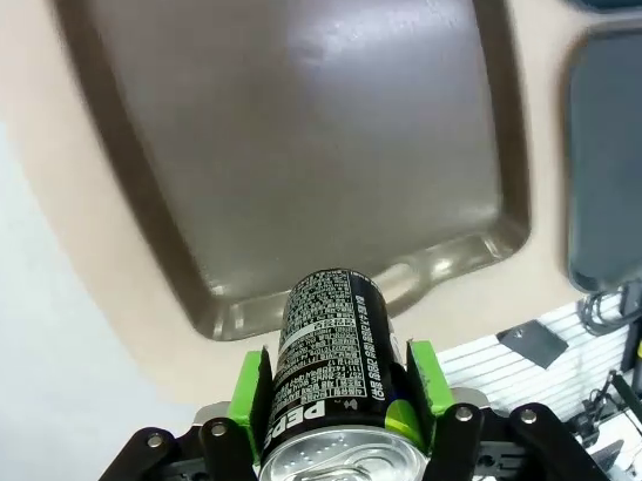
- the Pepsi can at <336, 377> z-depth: 0.123 m.
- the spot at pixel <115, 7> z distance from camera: 0.231 m.
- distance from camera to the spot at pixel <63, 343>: 0.514 m.
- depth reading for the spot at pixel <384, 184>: 0.313 m.
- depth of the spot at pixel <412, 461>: 0.105 m.
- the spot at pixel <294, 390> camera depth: 0.123 m.
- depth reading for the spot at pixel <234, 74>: 0.264 m.
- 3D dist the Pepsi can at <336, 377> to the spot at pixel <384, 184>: 0.211 m.
